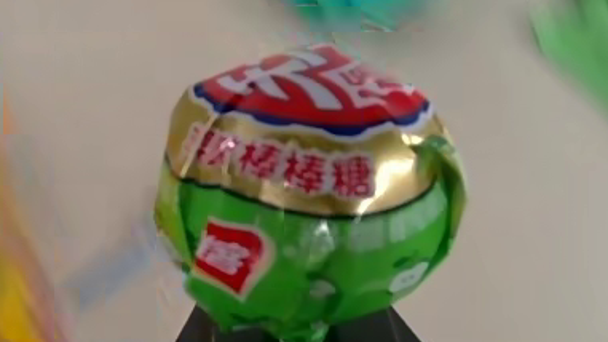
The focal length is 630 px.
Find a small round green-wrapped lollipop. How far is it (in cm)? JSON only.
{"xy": [310, 203], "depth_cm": 5.8}
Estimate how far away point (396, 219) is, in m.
0.060
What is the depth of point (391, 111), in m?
0.064
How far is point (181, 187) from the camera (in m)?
0.063
